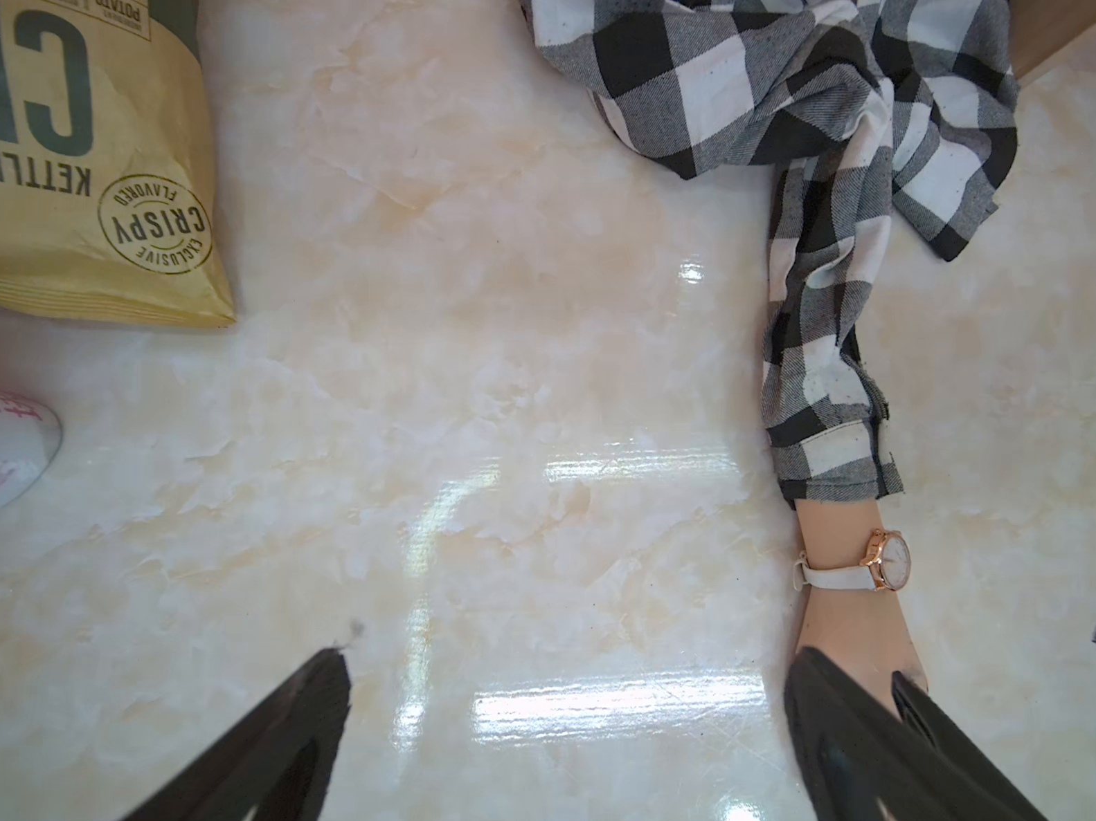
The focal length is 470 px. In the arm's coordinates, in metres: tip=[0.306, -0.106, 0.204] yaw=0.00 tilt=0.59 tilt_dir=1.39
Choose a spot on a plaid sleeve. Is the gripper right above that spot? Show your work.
Plaid sleeve: pixel (795, 84)
Spot straight below the gripper: (537, 532)
Error right in the picture ≈ 0.133 m
Error up in the picture ≈ 0.228 m
Picture right, in the arm's axes = (cos(yaw), sin(yaw)) = (cos(0.00), sin(0.00)) = (1.000, 0.000)
Picture up, in the arm's axes = (-sin(yaw), cos(yaw)) = (0.000, 1.000)
Move = error right × picture right + error up × picture up = 0.133 × (1.000, 0.000) + 0.228 × (0.000, 1.000) = (0.133, 0.228) m
New position = tip + move = (0.306, -0.106) + (0.133, 0.228) = (0.439, 0.122) m
Distance to move = √(0.133² + 0.228²) = 0.264 m
Lined up (within 0.02 m)? 0.264 ≥ 0.02, so no
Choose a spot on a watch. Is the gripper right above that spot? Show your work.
Watch: pixel (882, 572)
Spot straight below the gripper: (537, 532)
Error right in the picture ≈ 0.188 m
Error up in the picture ≈ -0.018 m
Picture right, in the arm's axes = (cos(yaw), sin(yaw)) = (cos(0.00), sin(0.00)) = (1.000, 0.000)
Picture up, in the arm's axes = (-sin(yaw), cos(yaw)) = (0.000, 1.000)
Move = error right × picture right + error up × picture up = 0.188 × (1.000, 0.000) + (-0.018) × (0.000, 1.000) = (0.188, -0.018) m
New position = tip + move = (0.306, -0.106) + (0.188, -0.018) = (0.494, -0.124) m
Distance to move = √(0.188² + (-0.018)²) = 0.189 m
Lined up (within 0.02 m)? 0.189 ≥ 0.02, so no
